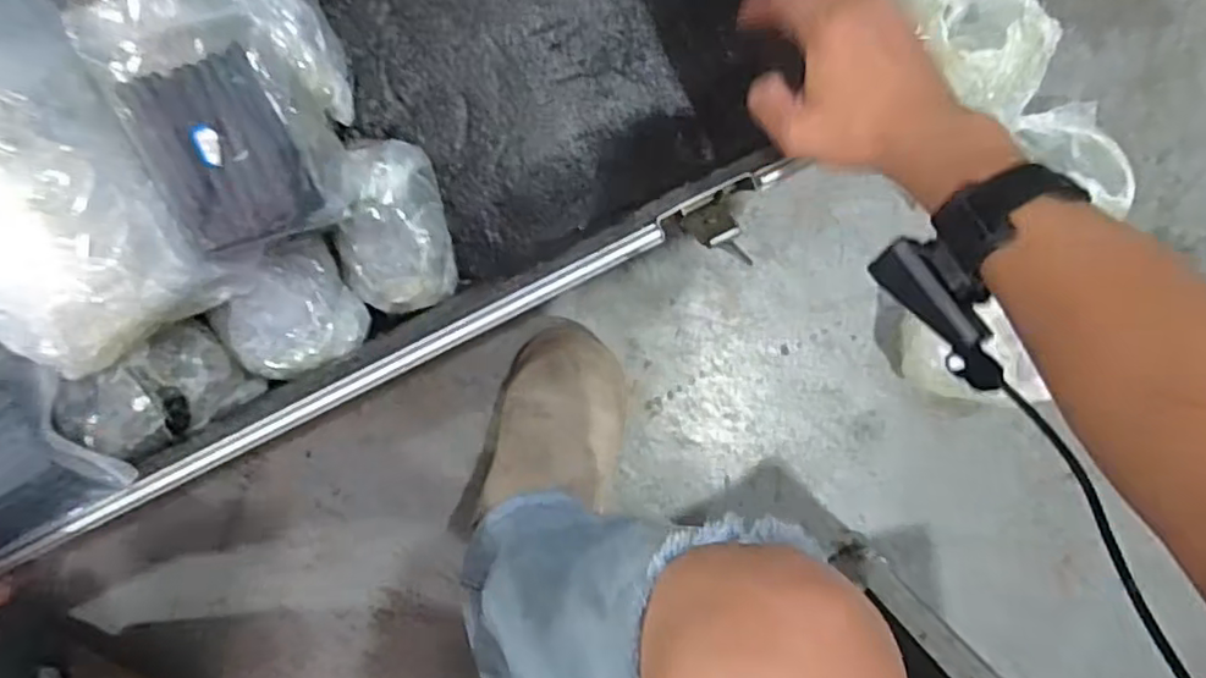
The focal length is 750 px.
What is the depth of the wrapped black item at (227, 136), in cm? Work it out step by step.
Endpoints: (206, 52), (272, 243)
Physical span ~ 13.3 cm
Span in the image = sqrt((272 - 206)**2 + (243 - 52)**2) = 202 px
Depth = focal length * physical span / span in the image = 750 * 13.3 / 202 = 49.4 cm
